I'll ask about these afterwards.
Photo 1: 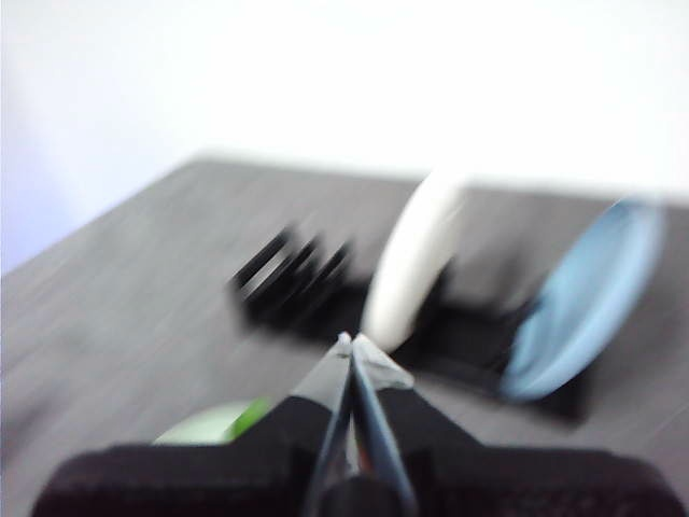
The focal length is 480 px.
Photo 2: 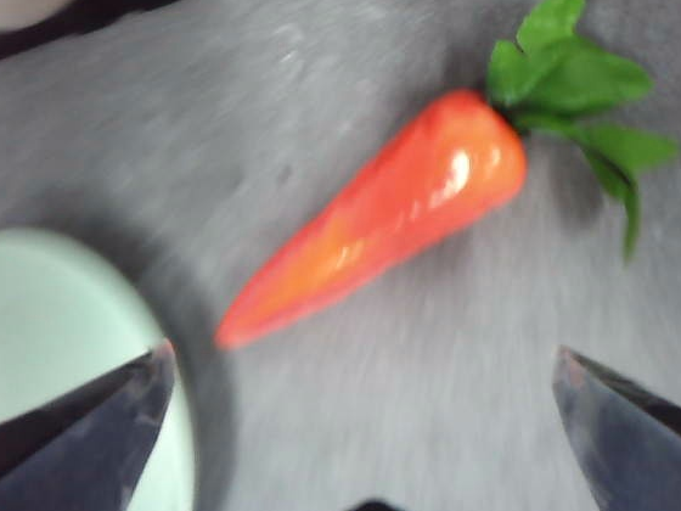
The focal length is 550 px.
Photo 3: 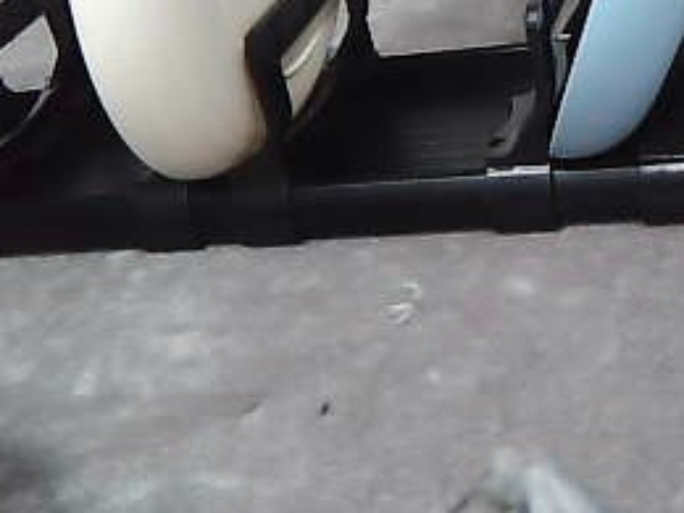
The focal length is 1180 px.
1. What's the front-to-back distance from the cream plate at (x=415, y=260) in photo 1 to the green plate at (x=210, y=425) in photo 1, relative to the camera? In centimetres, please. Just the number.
9.6
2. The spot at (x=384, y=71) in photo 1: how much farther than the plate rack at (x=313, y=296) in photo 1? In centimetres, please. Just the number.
19.3
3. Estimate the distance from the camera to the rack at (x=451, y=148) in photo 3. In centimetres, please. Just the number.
45.0
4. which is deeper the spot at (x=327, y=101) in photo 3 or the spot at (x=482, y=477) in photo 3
spot at (x=327, y=101) in photo 3
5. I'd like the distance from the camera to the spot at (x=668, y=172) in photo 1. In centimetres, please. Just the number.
69.3
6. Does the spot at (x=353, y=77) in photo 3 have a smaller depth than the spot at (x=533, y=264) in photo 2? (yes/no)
no
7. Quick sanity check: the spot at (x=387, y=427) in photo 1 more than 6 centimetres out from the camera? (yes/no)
yes
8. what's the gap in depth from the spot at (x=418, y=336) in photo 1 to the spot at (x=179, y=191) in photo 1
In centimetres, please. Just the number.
46.2
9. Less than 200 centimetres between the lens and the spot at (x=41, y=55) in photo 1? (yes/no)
yes
